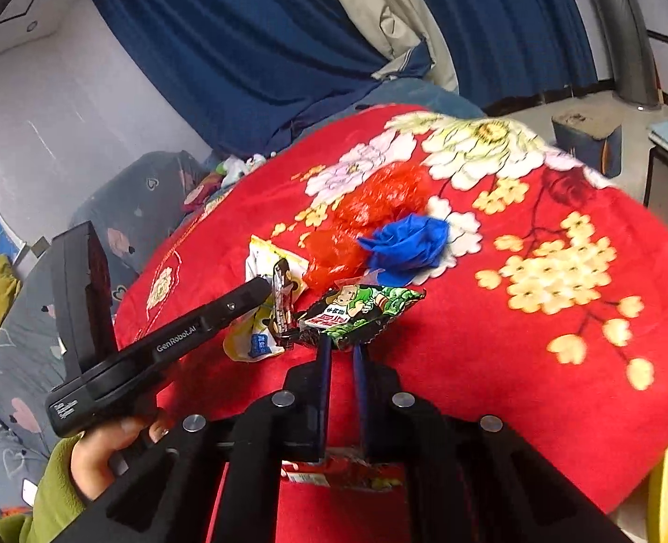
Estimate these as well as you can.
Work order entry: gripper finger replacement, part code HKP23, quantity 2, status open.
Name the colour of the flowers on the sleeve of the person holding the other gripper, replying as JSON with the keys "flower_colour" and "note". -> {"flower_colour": null, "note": "The sleeve is plain green, with no flowers visible on it."}
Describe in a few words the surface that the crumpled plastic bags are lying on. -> A red cloth with floral patterns
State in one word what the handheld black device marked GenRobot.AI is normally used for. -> Gripping
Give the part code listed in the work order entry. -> The part code listed is HKP23.
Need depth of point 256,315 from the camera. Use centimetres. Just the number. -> 21.9
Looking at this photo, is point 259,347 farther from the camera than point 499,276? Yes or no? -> Yes
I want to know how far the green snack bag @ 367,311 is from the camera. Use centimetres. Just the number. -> 14.4
